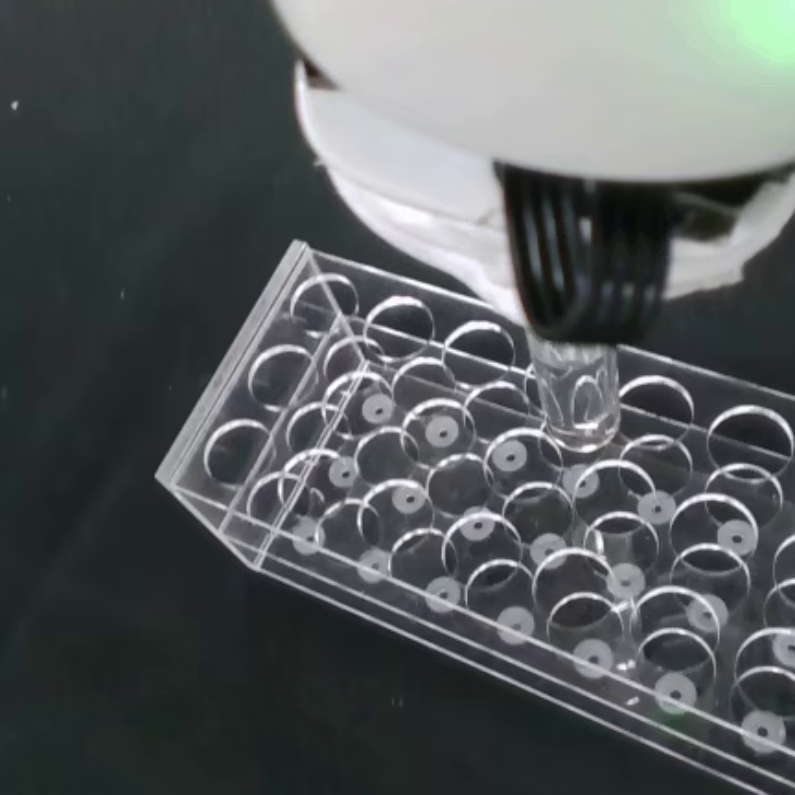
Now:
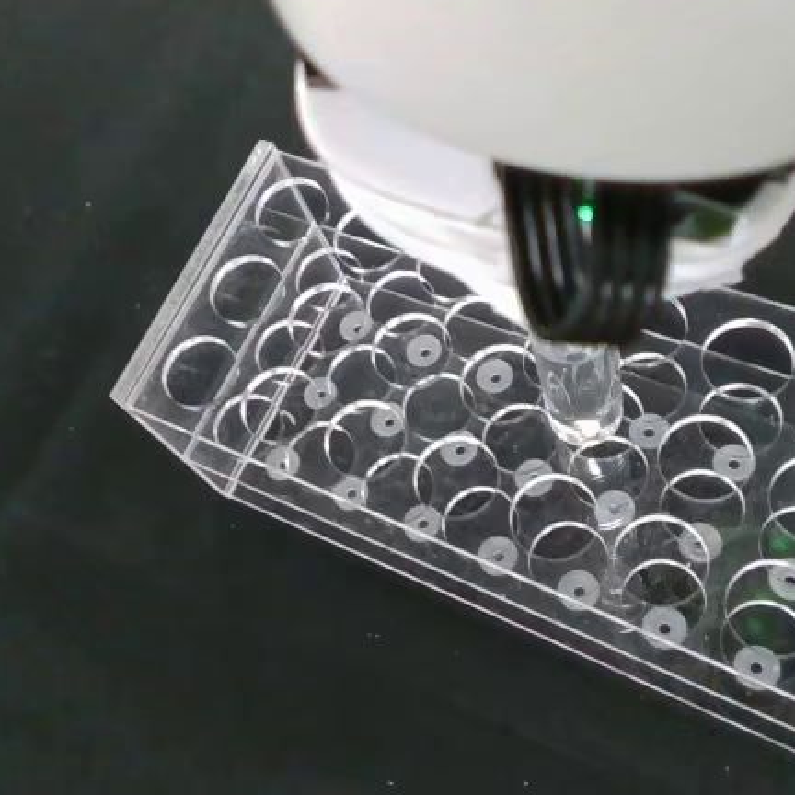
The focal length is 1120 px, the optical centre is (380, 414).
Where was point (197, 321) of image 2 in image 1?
[235, 405]
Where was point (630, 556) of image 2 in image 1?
[643, 626]
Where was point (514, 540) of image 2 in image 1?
[533, 610]
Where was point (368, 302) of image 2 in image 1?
[393, 388]
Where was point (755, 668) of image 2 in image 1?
[761, 732]
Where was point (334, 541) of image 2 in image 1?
[358, 612]
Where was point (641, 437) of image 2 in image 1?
[650, 513]
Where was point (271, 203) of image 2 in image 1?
[303, 297]
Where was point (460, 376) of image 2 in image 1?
[484, 458]
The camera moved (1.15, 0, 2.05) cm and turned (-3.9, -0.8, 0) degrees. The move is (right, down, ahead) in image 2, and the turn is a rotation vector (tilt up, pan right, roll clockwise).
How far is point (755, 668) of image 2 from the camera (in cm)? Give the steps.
Match in image 1: (761, 732)
Lens distortion: small
With the camera's turn undone = (761, 732) rotated by (3.9, 0.8, 0) degrees = (772, 652)
Parallax in x = 772 - 755 = 17 px
Pixels from centre = 772 - 380 = 392 px
Depth = (focal length * move right - pixels from centre * move ahead) / parallax = (1120 * 1.15 - 392 * 2.05) / 17 = (1288 - 803.6) / 17 = 484.4 / 17 = 28.5 cm
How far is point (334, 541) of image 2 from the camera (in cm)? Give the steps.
Match in image 1: (358, 612)
Lens distortion: small
With the camera's turn undone = (358, 612) rotated by (3.9, 0.8, 0) degrees = (374, 534)
Parallax in x = 374 - 334 = 40 px
Pixels from centre = 374 - 380 = -6 px
Depth = (focal length * move right - pixels from centre * move ahead) / parallax = (1120 * 1.15 - (-6) * 2.05) / 40 = (1288 - (-12.3)) / 40 = 1300.3 / 40 = 32.5 cm
